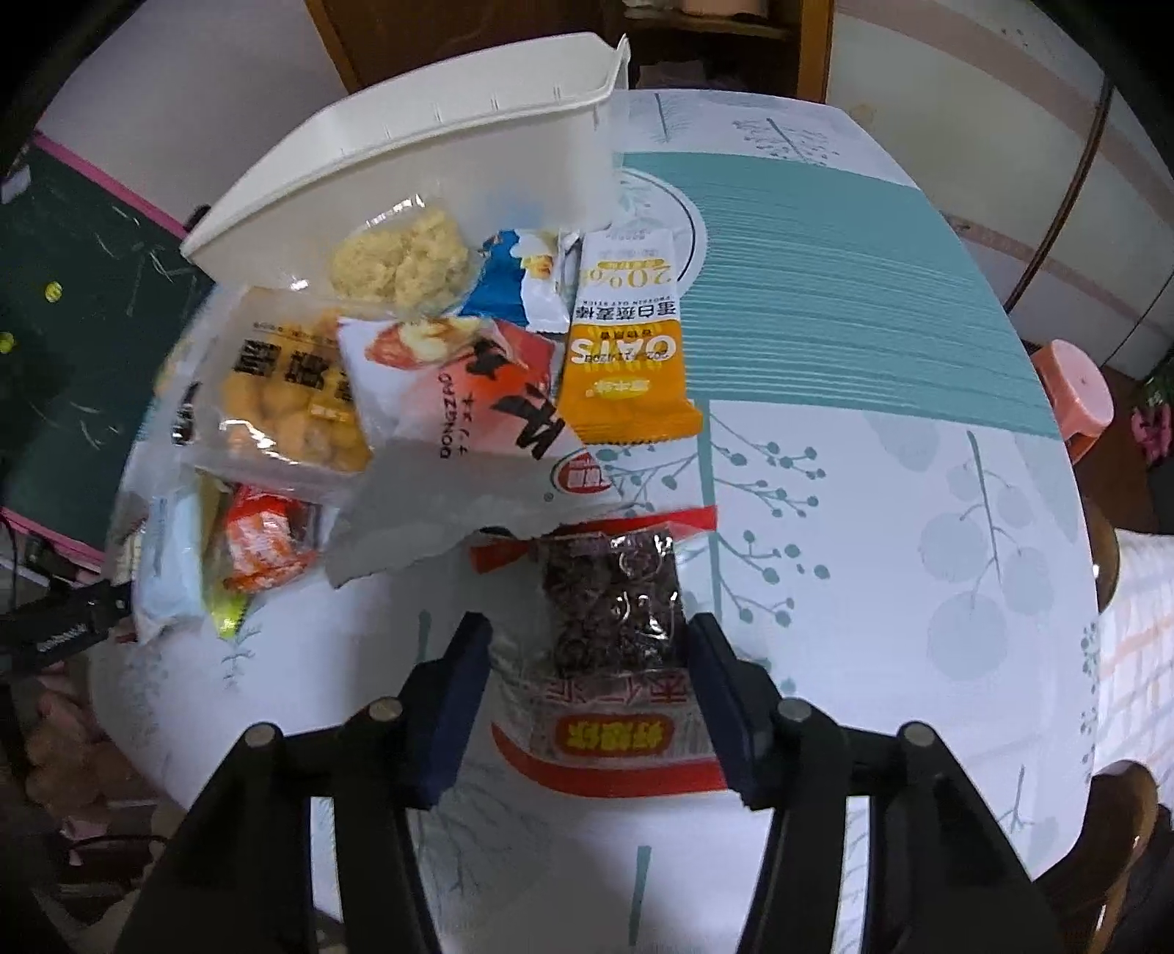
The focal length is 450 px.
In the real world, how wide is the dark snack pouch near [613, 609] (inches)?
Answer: ~1.4 inches
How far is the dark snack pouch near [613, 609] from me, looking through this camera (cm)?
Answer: ~12.0 centimeters
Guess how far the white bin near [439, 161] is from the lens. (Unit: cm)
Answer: ~15.5 centimeters
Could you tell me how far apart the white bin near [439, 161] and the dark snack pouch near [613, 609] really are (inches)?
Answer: ~8.1 inches
